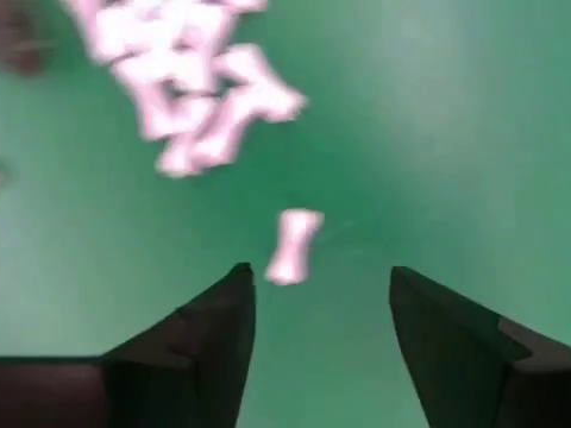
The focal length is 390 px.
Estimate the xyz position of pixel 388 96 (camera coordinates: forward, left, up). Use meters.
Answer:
(0.140, -0.038, 0.043)

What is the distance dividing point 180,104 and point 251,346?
86 mm

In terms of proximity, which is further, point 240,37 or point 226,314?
point 240,37

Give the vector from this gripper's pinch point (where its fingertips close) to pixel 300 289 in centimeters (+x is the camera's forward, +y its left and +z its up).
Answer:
(4.8, 0.5, -1.2)

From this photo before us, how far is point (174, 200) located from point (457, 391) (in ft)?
0.36

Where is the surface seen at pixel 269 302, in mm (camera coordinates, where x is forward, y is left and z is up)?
(159, 7, -36)

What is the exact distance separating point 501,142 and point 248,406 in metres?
0.15

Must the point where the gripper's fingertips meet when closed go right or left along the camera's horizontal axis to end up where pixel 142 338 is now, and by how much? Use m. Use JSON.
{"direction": "left", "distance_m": 0.036}

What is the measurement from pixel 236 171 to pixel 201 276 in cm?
4.2

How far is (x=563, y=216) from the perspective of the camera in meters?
0.14

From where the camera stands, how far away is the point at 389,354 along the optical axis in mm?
160

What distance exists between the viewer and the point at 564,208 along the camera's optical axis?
0.14m

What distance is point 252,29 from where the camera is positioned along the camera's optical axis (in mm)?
137

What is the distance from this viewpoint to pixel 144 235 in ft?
0.47

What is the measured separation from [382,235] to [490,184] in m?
0.04

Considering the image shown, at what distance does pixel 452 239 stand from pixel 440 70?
0.06 meters

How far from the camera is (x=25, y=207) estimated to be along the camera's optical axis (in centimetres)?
13.8

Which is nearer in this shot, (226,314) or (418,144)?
(226,314)

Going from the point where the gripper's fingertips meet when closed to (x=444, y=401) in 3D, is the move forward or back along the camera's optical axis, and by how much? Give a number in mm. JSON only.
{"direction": "back", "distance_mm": 34}

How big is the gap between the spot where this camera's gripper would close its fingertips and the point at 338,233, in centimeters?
4.6

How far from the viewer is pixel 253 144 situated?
14.5 centimetres

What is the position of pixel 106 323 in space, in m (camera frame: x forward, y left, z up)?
(0.151, 0.070, -0.043)

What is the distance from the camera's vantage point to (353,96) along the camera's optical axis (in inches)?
5.57

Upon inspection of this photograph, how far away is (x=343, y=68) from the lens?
0.14 meters
